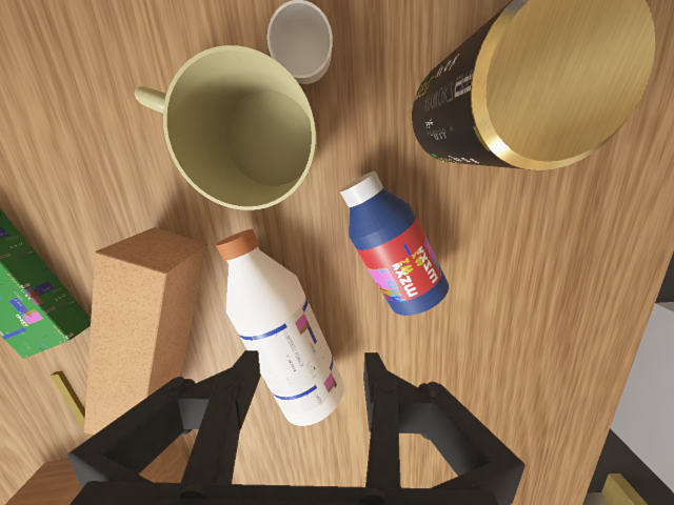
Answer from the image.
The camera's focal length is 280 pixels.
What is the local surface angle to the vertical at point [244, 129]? 90°.
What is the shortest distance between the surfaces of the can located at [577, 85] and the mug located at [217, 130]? 70 mm.
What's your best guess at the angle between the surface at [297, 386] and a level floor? 9°.
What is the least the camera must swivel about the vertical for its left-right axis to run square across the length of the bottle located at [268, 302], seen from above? 20°.
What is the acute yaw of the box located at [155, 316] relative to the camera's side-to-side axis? 71°.
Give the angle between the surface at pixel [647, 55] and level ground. 0°.
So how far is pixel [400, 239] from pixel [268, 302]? 107 mm.
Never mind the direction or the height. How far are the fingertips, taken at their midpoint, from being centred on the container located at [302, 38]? 147 mm.
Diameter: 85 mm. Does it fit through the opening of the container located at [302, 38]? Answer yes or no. No.
